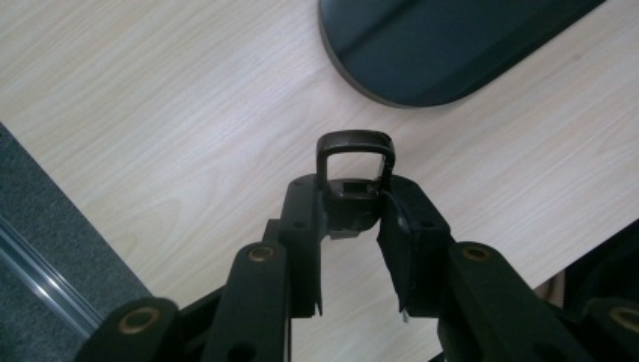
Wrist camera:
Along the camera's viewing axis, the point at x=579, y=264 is 13.3 in out.
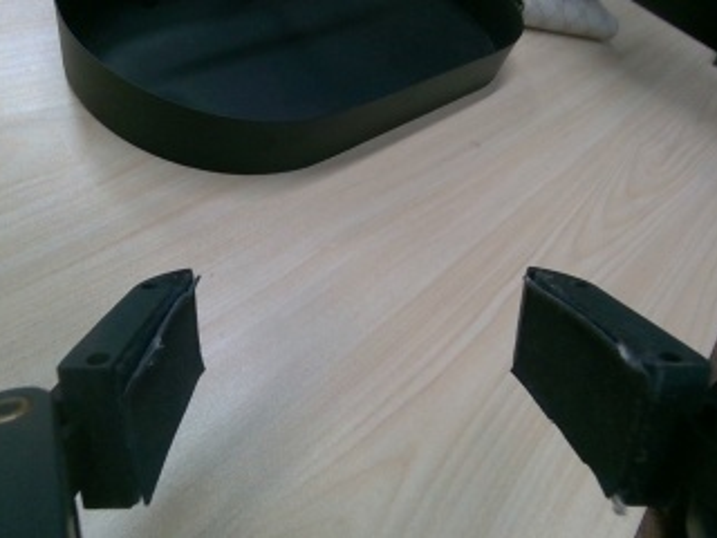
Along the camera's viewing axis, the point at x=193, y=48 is 9.5 in out.
